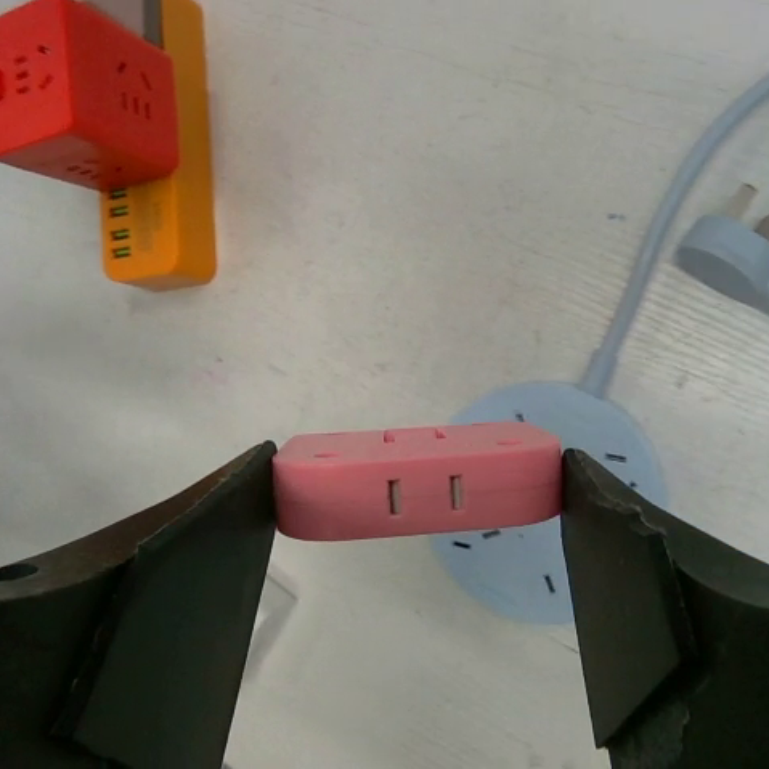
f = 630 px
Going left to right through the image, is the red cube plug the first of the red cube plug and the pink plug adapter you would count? yes
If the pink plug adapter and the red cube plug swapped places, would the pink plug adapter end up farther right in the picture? no
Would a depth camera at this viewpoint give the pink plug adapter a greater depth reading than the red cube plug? no
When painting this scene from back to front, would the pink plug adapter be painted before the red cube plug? no
